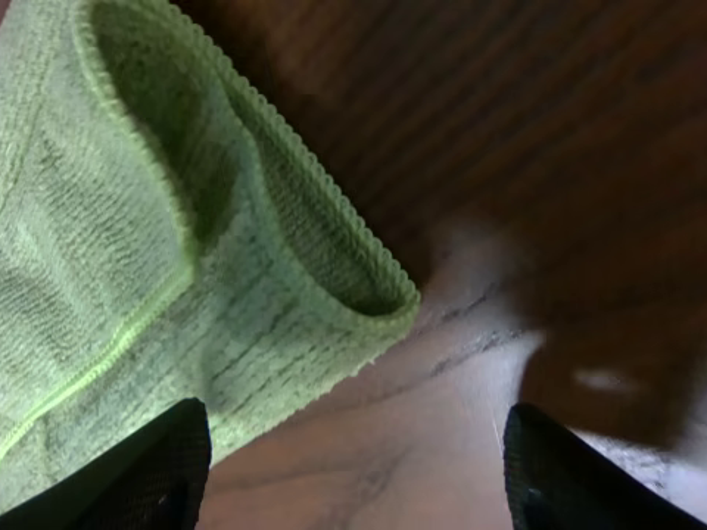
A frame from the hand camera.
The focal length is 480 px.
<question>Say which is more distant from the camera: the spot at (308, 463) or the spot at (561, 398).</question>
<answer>The spot at (308, 463)</answer>
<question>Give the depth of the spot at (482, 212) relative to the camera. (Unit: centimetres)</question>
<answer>8.9 centimeters</answer>
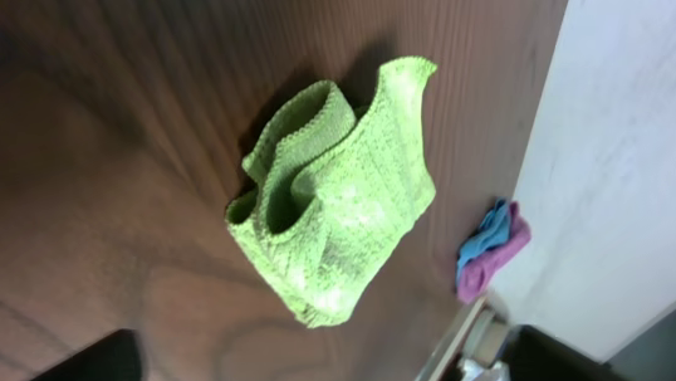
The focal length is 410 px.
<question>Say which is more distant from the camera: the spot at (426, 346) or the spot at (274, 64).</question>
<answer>The spot at (426, 346)</answer>
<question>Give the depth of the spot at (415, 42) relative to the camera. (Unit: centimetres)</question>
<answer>26.4 centimeters</answer>
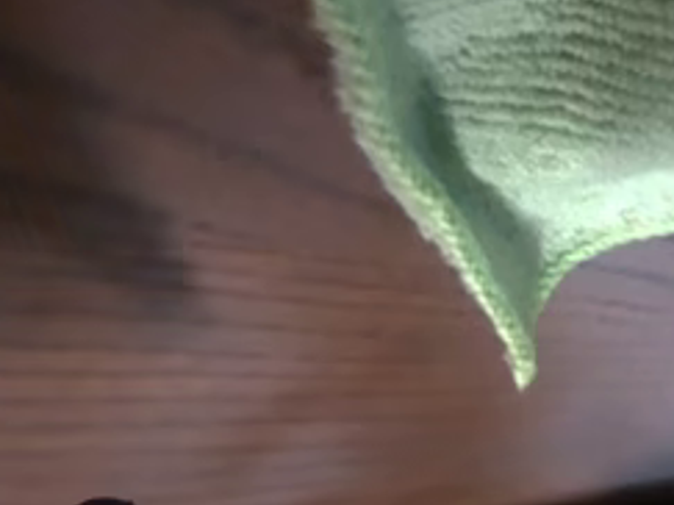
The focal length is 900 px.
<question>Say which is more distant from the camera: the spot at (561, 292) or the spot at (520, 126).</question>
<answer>The spot at (561, 292)</answer>
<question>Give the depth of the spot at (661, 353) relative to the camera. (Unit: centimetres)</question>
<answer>19.3 centimeters</answer>
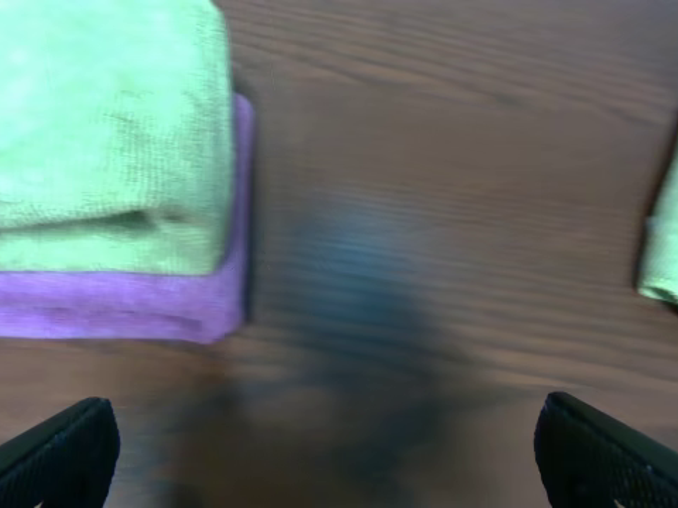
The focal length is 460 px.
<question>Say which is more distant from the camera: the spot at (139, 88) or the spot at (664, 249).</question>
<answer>The spot at (664, 249)</answer>
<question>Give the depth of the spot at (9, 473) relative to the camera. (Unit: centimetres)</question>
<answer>6.7 centimeters</answer>
